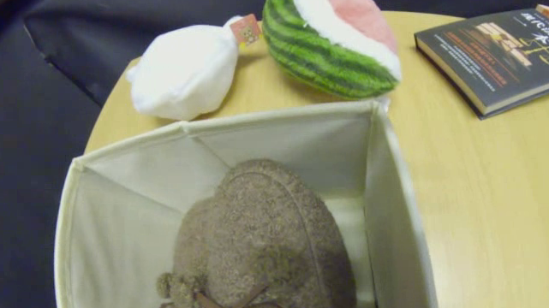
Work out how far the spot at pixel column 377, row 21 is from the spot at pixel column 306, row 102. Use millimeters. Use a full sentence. The distance from the spot at pixel column 377, row 21 to the spot at pixel column 306, row 102 is 146 mm.
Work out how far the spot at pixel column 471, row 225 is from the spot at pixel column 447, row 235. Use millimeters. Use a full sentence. The distance from the spot at pixel column 471, row 225 to the spot at pixel column 447, row 235 is 31 mm.
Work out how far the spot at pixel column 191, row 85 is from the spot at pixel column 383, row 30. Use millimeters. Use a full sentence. The distance from the spot at pixel column 191, row 85 to the spot at pixel column 383, row 30 is 216 mm.
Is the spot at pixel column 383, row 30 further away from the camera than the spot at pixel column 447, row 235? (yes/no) Yes
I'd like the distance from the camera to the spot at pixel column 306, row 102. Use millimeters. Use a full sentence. Along the camera's viewing axis, the spot at pixel column 306, row 102 is 349 mm out.
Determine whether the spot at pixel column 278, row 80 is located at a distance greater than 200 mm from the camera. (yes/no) Yes
